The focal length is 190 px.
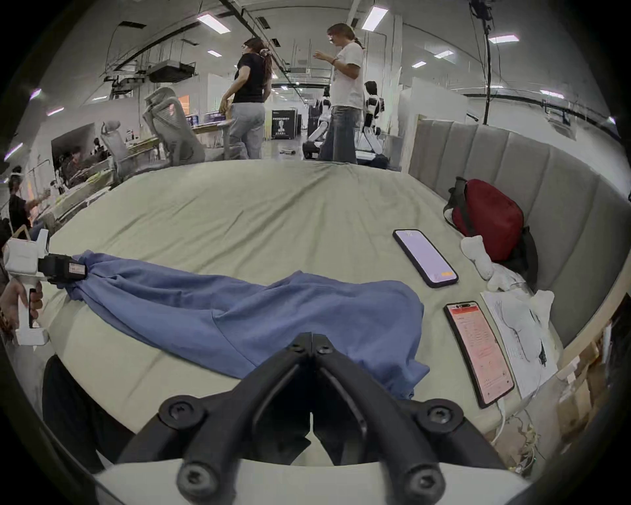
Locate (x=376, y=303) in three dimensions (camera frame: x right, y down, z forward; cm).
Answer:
(7.0, 5.9, 20.4)

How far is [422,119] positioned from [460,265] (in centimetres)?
89.4

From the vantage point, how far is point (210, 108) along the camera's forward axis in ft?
15.20

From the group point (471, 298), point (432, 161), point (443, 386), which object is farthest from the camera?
point (432, 161)

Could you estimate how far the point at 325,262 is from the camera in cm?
29.9

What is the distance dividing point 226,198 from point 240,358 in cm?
46.7

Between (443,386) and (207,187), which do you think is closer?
(443,386)

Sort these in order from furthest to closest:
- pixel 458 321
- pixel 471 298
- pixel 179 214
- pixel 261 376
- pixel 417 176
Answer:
pixel 417 176 > pixel 179 214 > pixel 471 298 > pixel 458 321 > pixel 261 376

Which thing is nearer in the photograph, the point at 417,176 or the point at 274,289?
the point at 274,289

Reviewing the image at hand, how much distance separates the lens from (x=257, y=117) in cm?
135.1

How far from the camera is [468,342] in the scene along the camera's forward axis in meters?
0.18

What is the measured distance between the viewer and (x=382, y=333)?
17.9 centimetres

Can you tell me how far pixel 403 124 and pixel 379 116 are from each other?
0.47 metres

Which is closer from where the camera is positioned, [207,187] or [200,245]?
[200,245]

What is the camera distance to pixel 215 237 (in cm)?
33.0

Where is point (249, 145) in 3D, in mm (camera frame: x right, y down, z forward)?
(-624, -1013, 1511)

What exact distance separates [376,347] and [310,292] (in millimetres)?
92

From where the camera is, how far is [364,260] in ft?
1.02

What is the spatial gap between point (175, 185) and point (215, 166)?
0.30 metres

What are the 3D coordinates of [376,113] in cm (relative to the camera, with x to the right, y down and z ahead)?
(91.1, -208.4, 219.7)

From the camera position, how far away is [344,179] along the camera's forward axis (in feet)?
2.28

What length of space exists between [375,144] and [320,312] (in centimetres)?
309.2

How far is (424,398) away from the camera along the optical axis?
13.8cm
